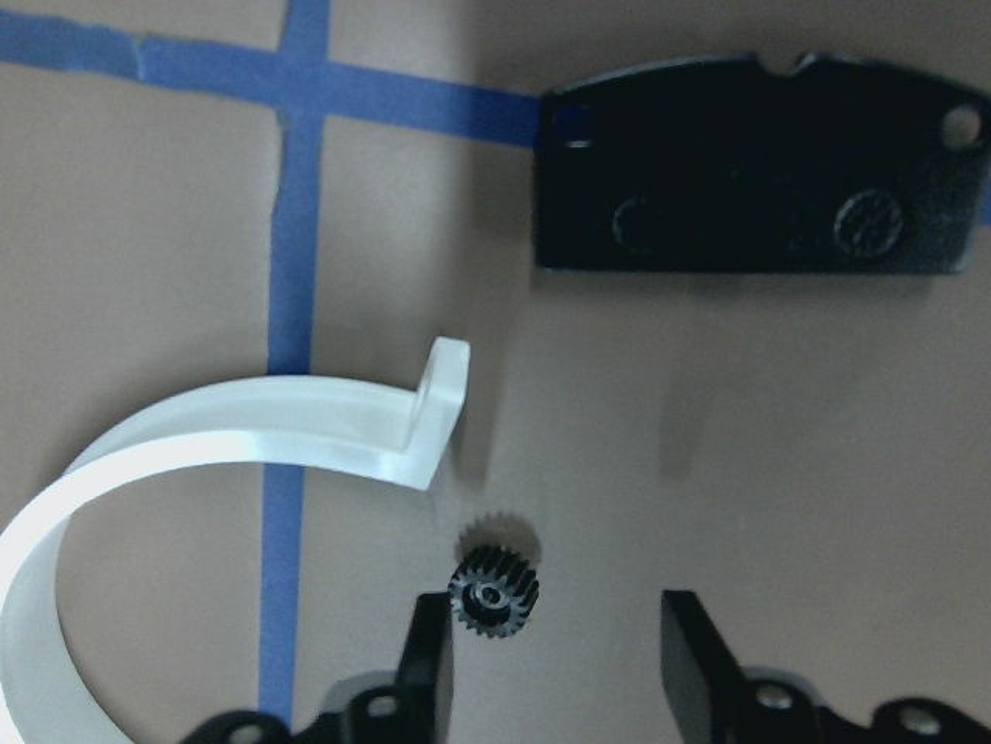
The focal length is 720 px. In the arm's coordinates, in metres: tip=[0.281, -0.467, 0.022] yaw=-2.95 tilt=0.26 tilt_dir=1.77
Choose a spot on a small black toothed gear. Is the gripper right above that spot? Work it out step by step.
Small black toothed gear: at (493, 588)
Where the gripper would land: (546, 549)
Gap right in the picture ~ -0.015 m
Gap up in the picture ~ -0.007 m
Picture right, in the arm's axes = (cos(yaw), sin(yaw)) = (cos(-2.95), sin(-2.95)) = (-0.982, -0.190)
Picture up, in the arm's axes = (-sin(yaw), cos(yaw)) = (0.190, -0.982)
Move = gap right * picture right + gap up * picture up = -0.015 * (-0.982, -0.190) + (-0.007) * (0.190, -0.982) = (0.013, 0.010) m
Target = tip + move = (0.281, -0.467) + (0.013, 0.010) = (0.294, -0.457) m
Length of the move = sqrt(0.013**2 + 0.010**2) = 0.016 m
Lined up (within 0.02 m)? 0.016 < 0.02, so yes
